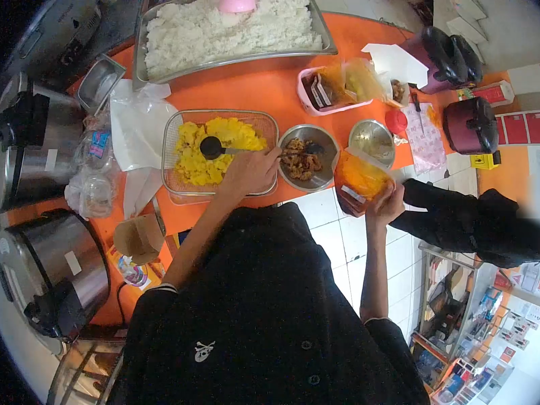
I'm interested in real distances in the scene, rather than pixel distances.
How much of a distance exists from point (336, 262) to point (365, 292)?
1.30m

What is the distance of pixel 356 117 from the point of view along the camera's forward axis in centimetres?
58.5

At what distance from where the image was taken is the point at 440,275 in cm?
160.2

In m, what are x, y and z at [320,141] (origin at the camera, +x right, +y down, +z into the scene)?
(0.141, -0.176, 0.560)

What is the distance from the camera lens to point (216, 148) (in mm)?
501

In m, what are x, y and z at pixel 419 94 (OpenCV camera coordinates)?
(0.610, -0.456, 0.605)

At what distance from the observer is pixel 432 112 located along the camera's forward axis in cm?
64.4

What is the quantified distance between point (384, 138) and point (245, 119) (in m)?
0.43

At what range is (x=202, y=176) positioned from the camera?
20.53 inches

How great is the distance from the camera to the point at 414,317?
1.86 meters

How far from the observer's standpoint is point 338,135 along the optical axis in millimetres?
582

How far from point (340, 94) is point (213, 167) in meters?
0.39

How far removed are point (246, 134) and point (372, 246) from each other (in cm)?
40.9

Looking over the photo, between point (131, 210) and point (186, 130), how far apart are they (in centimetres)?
28.0

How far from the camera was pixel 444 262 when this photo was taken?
1.57m

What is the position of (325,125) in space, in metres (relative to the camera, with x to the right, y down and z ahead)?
(0.166, -0.237, 0.584)

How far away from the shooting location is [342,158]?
358 mm
